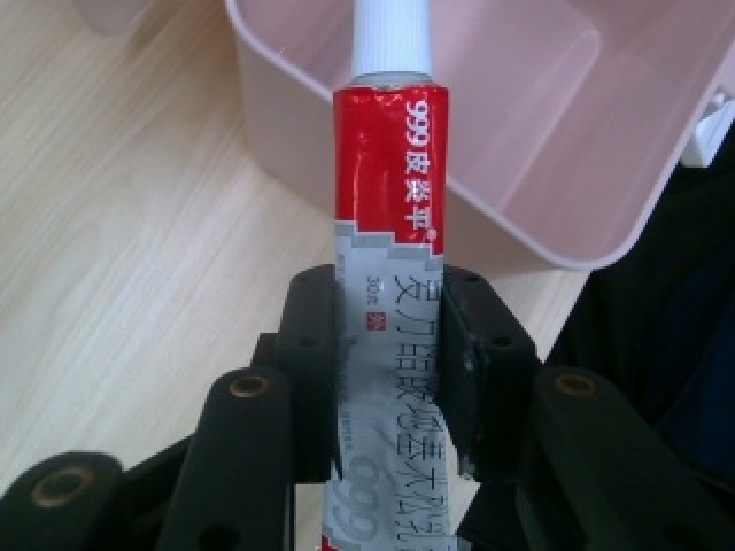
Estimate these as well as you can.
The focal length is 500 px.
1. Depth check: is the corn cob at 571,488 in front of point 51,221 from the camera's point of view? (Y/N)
This image doesn't seem to have a corn cob in it.
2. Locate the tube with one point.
391,150
